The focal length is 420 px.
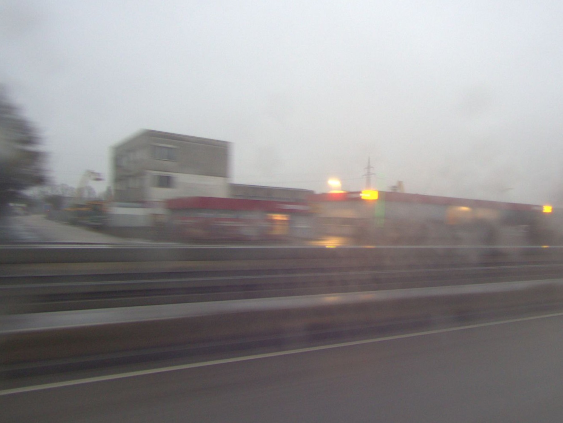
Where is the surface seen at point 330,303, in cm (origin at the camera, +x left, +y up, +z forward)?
(-85, -151, 706)

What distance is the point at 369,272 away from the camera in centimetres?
702

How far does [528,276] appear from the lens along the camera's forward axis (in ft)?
29.0

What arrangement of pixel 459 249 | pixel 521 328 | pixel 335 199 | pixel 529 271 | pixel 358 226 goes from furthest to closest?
pixel 335 199
pixel 358 226
pixel 529 271
pixel 459 249
pixel 521 328

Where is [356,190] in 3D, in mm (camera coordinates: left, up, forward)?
(-8901, 2434, 48922)

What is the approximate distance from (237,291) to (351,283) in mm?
1934

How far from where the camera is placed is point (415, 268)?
26.6ft

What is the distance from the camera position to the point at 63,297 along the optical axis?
527 centimetres

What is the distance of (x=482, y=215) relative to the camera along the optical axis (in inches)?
1129

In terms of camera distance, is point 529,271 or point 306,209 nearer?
point 529,271

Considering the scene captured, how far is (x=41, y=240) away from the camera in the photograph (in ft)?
17.6

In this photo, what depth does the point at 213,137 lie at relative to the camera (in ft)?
188

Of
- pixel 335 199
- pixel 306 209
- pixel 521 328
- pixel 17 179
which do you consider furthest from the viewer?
pixel 335 199

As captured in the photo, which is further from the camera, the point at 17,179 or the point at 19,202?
the point at 19,202

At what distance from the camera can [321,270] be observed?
733cm

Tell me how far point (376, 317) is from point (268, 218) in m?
28.6

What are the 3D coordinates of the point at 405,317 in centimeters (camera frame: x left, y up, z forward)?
(-209, -172, 678)

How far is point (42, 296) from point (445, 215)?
26245 mm

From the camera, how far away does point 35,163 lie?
42.3 meters

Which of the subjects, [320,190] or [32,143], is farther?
[320,190]

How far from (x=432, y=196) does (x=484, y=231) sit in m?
21.9

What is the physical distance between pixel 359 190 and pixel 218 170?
19884 millimetres

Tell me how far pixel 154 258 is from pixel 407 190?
45791mm
